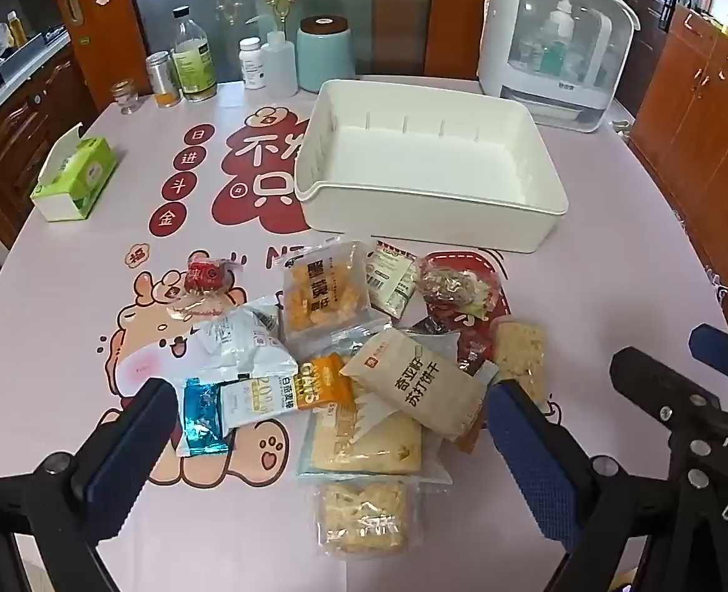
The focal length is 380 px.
**Question:** the depth at the empty white bin at (429, 212)? Give it in centimeters. Roughly is fine. Number only.
**Answer:** 40

**Question:** What distance separates the beige soda cracker pack at (414, 384) from the camera? Give it in centimeters. Roughly is fine. Number only.
**Answer:** 31

**Question:** Find the depth of the teal canister at (324, 52). Give it in centimeters. Roughly is fine. Number only.
**Answer:** 56

**Question:** Which of the two, the green tissue box at (78, 174) or the white covered rack at (554, 39), is further from the camera?
**Answer:** white covered rack

**Question:** how far away is the yellow crisp pack at (324, 293) from the camera in this shot
Give it in centimeters. Roughly is fine. Number only.
**Answer:** 35

